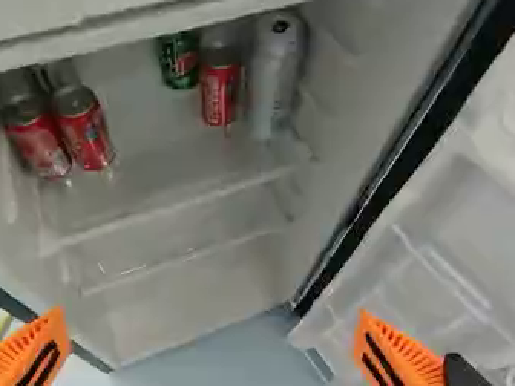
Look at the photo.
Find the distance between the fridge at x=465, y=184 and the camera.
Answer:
27.9 centimetres.
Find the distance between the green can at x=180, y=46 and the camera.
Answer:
52.0 centimetres.
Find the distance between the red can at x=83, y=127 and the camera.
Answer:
43.7 centimetres.
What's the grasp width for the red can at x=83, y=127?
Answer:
My estimate is 5.3 centimetres.
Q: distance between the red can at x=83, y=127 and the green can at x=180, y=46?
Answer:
approx 19.7 centimetres
